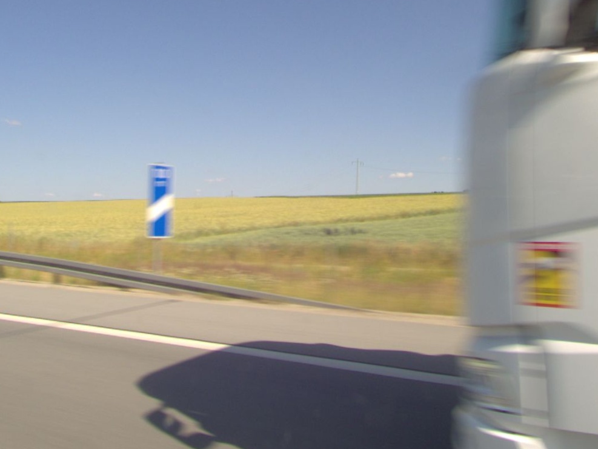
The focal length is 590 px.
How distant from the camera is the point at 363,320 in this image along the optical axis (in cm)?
852

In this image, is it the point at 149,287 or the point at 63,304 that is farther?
the point at 149,287

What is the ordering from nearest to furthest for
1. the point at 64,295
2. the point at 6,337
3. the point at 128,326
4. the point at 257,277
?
the point at 6,337 → the point at 128,326 → the point at 64,295 → the point at 257,277

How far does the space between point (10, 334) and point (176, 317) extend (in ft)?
7.34

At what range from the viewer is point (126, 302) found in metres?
9.86

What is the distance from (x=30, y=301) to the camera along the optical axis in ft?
32.2

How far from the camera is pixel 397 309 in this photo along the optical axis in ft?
35.3

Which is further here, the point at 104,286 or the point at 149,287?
the point at 104,286

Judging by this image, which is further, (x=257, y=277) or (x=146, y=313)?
(x=257, y=277)

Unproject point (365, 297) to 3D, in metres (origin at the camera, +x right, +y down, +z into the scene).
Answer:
(1.20, 1.28, 11.19)

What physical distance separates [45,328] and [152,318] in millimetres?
1458

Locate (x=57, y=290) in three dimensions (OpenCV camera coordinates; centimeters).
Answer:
(-475, 124, 1139)

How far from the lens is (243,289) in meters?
12.2

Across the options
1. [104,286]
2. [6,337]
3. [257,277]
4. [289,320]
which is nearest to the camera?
[6,337]

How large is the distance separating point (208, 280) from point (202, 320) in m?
4.29

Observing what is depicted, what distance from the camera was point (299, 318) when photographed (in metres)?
8.57

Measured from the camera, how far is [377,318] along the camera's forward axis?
873cm

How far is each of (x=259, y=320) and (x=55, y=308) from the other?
11.2ft

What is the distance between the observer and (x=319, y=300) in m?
11.5

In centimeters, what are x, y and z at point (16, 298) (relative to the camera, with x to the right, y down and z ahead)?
(-501, 126, 1020)

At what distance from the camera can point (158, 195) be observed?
1231 cm

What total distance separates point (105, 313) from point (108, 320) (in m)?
0.66

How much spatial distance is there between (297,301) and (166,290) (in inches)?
109
